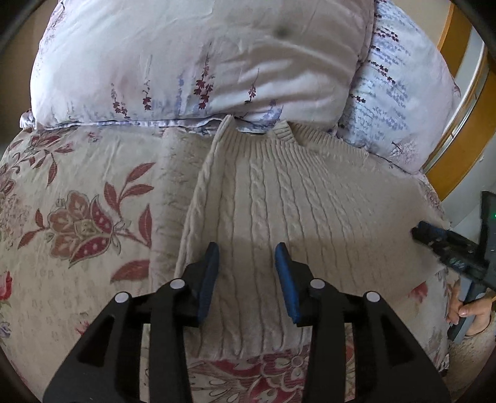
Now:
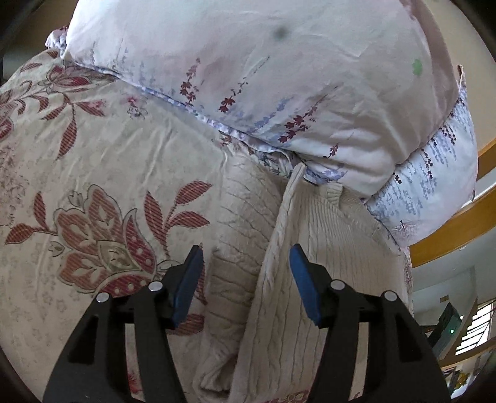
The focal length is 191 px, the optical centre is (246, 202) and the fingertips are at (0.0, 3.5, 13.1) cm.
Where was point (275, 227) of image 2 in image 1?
[202, 167]
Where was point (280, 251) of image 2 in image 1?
[208, 184]
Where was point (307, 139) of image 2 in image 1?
[221, 95]
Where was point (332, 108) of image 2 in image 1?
[221, 59]
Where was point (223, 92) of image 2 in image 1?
[139, 95]
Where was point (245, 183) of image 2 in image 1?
[170, 145]
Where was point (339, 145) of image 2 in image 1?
[256, 86]
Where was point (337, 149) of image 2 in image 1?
[255, 90]
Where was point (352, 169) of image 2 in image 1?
[286, 101]
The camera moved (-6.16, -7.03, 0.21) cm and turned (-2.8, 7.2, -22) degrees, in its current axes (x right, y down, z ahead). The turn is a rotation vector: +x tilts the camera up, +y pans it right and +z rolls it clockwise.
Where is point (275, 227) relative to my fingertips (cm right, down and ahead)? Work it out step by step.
Match in image 1: (202, 167)
Lens distortion: small
Corrected for the turn = (202, 167) rotated by (2.8, -7.2, 22) degrees = (195, 137)
Shift in y = 137 - 227 = -90 px
Pixels from centre = 137 - 202 = -65 px
Depth = (focal length * move down - pixels from centre * move ahead) / shift = (191 * (-7.03) - (-65) * 0.21) / (-90) = (-1342.73 - (-13.65)) / (-90) = -1329.08 / (-90) = 14.8 cm
Right of the camera = (x - centre x) * depth / focal length = (275 - 246) * 14.8 / 191 = 2.2 cm
Down from the camera = (y - centre y) * depth / focal length = (227 - 202) * 14.8 / 191 = 1.9 cm
Offset = (right, down, depth) - fingertips = (2.2, 1.9, 14.8) - (0.0, 3.5, 13.1) = (2.2, -1.6, 1.7) cm
If I closed now, would that point be between the fingertips? no
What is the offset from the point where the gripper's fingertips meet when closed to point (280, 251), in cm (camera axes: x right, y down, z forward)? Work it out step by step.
Match in image 1: (208, 184)
Lens distortion: small
Corrected for the turn = (208, 184) rotated by (2.8, -7.2, 22) degrees = (194, 156)
Shift in y = 156 - 251 = -95 px
Pixels from centre = 156 - 202 = -46 px
Depth = (focal length * move down - pixels from centre * move ahead) / shift = (191 * (-7.03) - (-46) * 0.21) / (-95) = (-1342.73 - (-9.66)) / (-95) = -1333.07 / (-95) = 14.0 cm
Right of the camera ≈ 2.6 cm
Down from the camera ≈ 3.7 cm
Offset = (right, down, depth) - fingertips = (2.6, 3.7, 14.0) - (0.0, 3.5, 13.1) = (2.6, 0.2, 0.9) cm
If I closed now, would that point be between the fingertips? maybe
